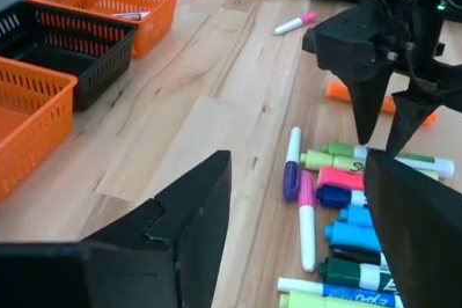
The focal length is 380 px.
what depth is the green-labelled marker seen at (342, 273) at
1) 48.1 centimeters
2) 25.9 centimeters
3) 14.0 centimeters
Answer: 2)
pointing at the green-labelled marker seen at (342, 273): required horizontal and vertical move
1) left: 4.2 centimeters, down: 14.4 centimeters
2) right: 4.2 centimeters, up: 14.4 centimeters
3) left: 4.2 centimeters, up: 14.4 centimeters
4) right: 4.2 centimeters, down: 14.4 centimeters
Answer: 4)
